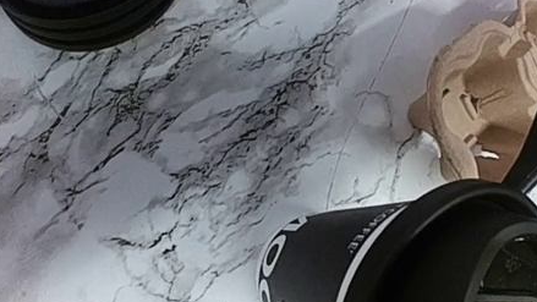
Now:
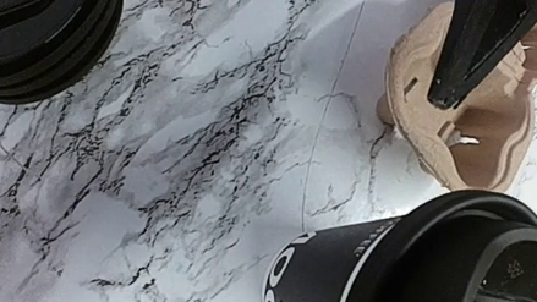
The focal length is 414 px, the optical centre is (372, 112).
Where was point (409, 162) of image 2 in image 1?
[431, 167]
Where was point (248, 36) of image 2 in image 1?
[299, 23]
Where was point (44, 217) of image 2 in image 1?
[73, 168]
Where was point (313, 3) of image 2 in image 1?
[362, 1]
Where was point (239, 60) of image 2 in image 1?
[287, 45]
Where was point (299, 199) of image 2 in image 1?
[326, 187]
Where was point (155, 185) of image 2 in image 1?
[191, 153]
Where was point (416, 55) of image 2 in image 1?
[456, 66]
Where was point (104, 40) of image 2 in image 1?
[164, 5]
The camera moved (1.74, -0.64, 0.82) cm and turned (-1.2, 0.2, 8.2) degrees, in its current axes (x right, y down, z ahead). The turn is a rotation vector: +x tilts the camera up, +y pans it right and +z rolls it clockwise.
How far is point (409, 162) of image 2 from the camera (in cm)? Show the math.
In image 1: (431, 167)
Lens distortion: small
Corrected for the turn = (431, 167) rotated by (1.2, -0.2, -8.2) degrees = (436, 149)
Shift in x = 436 - 409 = 27 px
Pixels from centre = 436 - 372 = 64 px
Depth = (focal length * move right - pixels from centre * move ahead) / shift = (414 * 1.74 - 64 * 0.82) / 27 = (720.36 - 52.48) / 27 = 667.88 / 27 = 24.7 cm
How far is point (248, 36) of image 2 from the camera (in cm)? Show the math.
In image 1: (299, 23)
Lens distortion: small
Corrected for the turn = (299, 23) rotated by (1.2, -0.2, -8.2) degrees = (285, 25)
Shift in x = 285 - 248 = 37 px
Pixels from centre = 285 - 372 = -87 px
Depth = (focal length * move right - pixels from centre * move ahead) / shift = (414 * 1.74 - (-87) * 0.82) / 37 = (720.36 - (-71.34)) / 37 = 791.7 / 37 = 21.4 cm
